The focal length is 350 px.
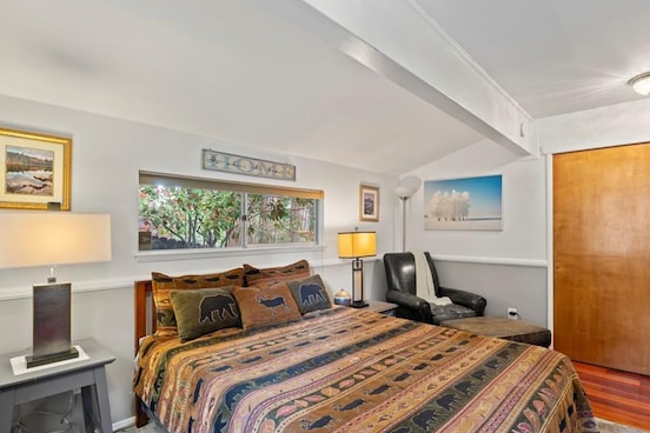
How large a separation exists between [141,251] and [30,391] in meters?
1.07

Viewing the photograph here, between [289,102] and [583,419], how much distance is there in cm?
266

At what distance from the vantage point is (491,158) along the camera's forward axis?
4.11 metres

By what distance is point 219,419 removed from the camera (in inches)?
58.4

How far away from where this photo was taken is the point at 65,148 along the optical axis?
82.6 inches

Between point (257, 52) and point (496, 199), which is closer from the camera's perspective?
point (257, 52)

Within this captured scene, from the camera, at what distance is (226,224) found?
3.04 metres

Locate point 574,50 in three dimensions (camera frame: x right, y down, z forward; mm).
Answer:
(1553, -1037, 2247)

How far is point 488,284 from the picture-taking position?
4121 mm

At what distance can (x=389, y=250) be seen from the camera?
15.1 ft

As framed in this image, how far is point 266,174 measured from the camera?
3181 mm

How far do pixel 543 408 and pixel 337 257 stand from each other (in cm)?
256

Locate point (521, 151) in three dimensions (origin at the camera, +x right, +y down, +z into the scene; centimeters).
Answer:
(193, -64, 351)

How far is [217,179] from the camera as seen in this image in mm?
2847

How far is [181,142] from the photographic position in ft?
8.68

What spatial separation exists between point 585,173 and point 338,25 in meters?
3.30

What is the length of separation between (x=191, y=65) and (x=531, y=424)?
240 cm

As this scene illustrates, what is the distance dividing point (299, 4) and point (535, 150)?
3.36 metres

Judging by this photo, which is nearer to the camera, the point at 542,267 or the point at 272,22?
the point at 272,22

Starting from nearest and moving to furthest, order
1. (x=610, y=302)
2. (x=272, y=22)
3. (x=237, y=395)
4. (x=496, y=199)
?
(x=237, y=395)
(x=272, y=22)
(x=610, y=302)
(x=496, y=199)

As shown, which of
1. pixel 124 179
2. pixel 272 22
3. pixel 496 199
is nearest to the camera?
pixel 272 22

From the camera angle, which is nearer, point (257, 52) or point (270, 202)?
point (257, 52)

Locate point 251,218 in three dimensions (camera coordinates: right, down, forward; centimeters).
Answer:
(-68, 2, 321)
